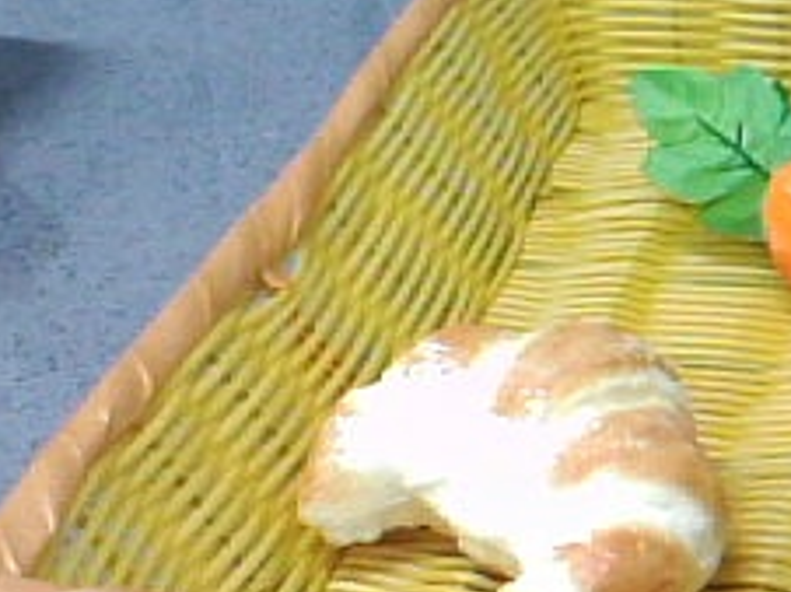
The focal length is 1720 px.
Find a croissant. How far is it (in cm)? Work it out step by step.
Position in the image: (533, 443)
Endpoints: (386, 372), (701, 587)
Size in pixels = sqrt((701 - 386)**2 + (587 - 372)**2) = 381 px
Actual size ~ 8.9 cm
Distance from the camera = focal length * actual size / size in pixels = 1720 * 8.9 / 381 = 40.2 cm
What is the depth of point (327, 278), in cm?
45.5
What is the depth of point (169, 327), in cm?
39.3
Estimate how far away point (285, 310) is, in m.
0.43
